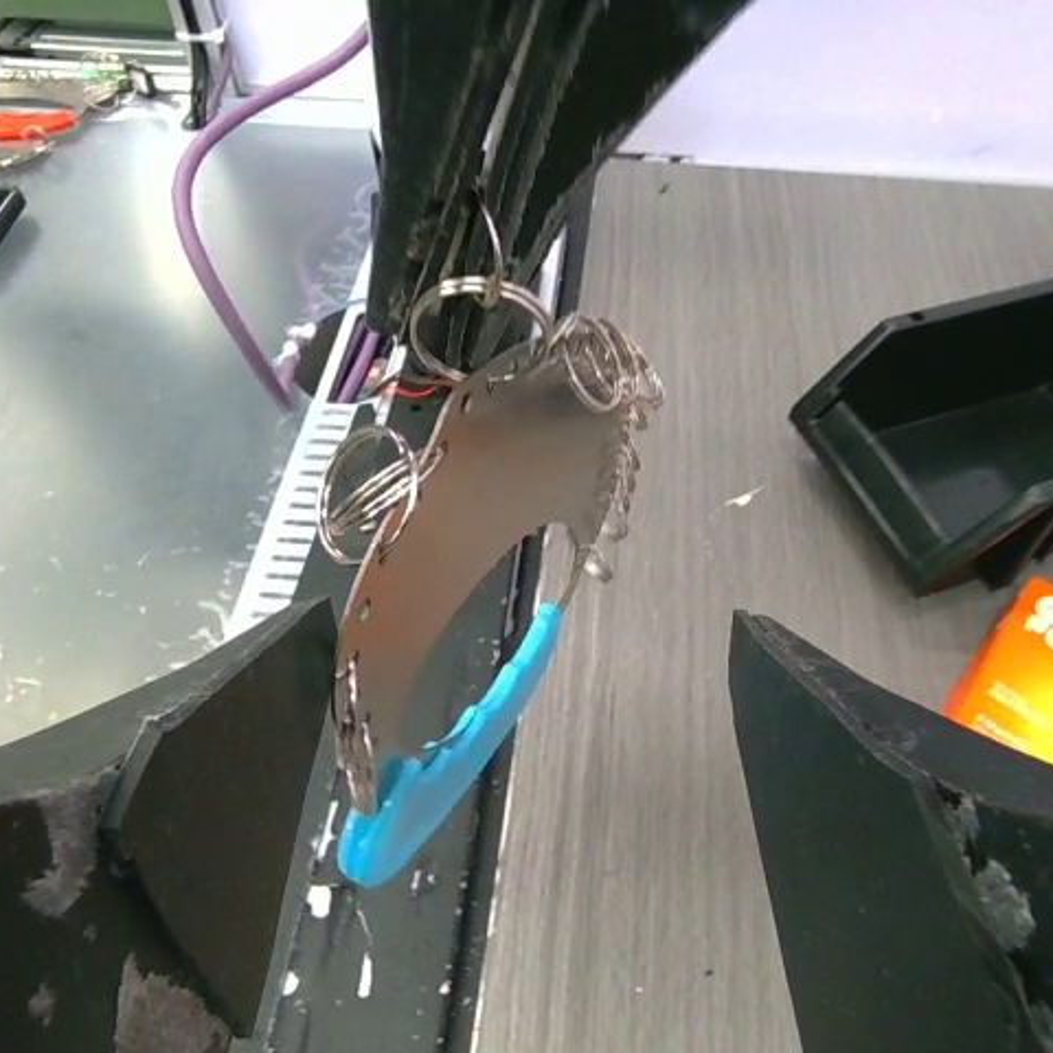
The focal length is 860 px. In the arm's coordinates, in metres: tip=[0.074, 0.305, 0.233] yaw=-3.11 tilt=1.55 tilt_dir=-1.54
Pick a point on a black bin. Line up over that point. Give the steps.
Black bin: pixel (1001, 428)
Going straight down, the gripper lands at: (531, 939)
Error right in the picture ≈ 0.255 m
Error up in the picture ≈ 0.259 m
Picture right, in the arm's axes = (cos(yaw), sin(yaw)) = (cos(-3.11), sin(-3.11)) = (-1.000, -0.032)
Picture up, in the arm's axes = (-sin(yaw), cos(yaw)) = (0.032, -1.000)
Move = error right * picture right + error up * picture up = 0.255 * (-1.000, -0.032) + 0.259 * (0.032, -1.000) = (-0.247, -0.267) m
Target = tip + move = (0.074, 0.305) + (-0.247, -0.267) = (-0.173, 0.038) m
Distance to move = sqrt((-0.247)^2 + (-0.267)^2) = 0.364 m
Lined up to begin with (within 0.02 m)? 0.364 >= 0.02, so no
